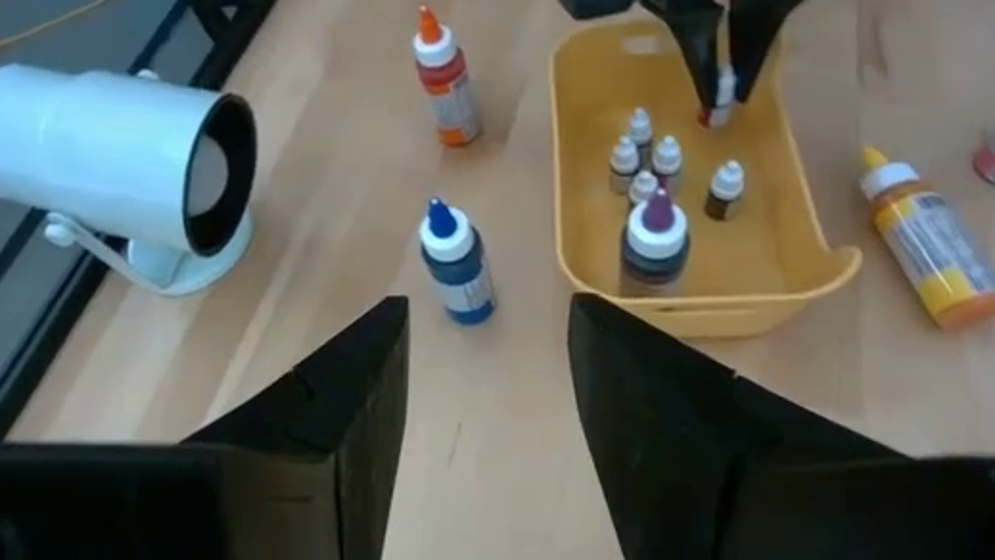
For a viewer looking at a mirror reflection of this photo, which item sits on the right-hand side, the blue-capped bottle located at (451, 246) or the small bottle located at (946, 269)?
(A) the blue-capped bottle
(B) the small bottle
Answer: (A)
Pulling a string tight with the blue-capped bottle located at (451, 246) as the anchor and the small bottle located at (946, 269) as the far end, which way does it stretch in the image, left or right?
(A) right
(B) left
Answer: (A)
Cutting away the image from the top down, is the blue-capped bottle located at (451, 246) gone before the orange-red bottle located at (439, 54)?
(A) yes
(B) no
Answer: (B)
